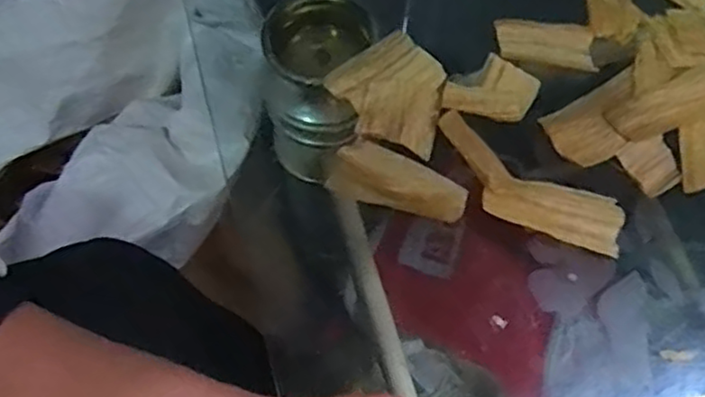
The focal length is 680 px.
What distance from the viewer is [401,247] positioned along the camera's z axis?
24.31 inches

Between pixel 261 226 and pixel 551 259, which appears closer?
pixel 551 259

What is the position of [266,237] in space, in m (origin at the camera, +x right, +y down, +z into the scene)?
(-0.079, 0.036, 0.627)

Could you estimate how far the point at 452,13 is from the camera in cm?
73.4

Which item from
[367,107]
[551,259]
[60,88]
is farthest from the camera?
[60,88]

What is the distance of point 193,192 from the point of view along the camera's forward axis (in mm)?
488

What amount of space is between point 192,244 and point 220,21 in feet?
0.57

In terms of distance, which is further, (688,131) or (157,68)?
(157,68)

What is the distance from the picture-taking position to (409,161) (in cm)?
37.9

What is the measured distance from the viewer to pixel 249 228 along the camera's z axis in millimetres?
615

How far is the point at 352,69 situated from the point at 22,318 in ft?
0.72

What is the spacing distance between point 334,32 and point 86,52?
24.0 cm

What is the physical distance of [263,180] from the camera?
588mm

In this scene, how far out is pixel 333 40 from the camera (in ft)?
1.47

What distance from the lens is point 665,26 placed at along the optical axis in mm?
408

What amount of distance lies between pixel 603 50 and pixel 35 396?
13.81 inches

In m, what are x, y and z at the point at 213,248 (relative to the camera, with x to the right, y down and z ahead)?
(-0.125, 0.045, 0.616)

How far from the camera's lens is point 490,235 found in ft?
1.96

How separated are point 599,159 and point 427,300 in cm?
26.9

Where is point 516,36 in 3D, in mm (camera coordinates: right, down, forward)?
(98, -96, 407)

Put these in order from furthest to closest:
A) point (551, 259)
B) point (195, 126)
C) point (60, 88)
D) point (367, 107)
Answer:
point (60, 88), point (195, 126), point (367, 107), point (551, 259)

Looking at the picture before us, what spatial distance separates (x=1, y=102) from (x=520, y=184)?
43.4 cm

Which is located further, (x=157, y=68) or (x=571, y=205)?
(x=157, y=68)
